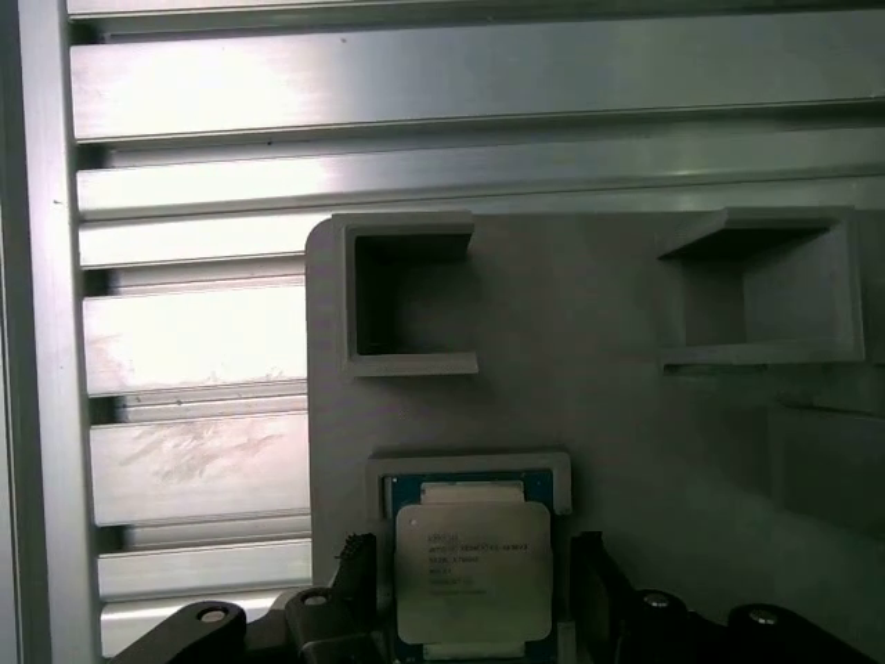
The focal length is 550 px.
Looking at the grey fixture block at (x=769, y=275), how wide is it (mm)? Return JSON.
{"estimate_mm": 46}
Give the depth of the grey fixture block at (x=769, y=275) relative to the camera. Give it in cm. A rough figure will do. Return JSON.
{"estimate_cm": 16}
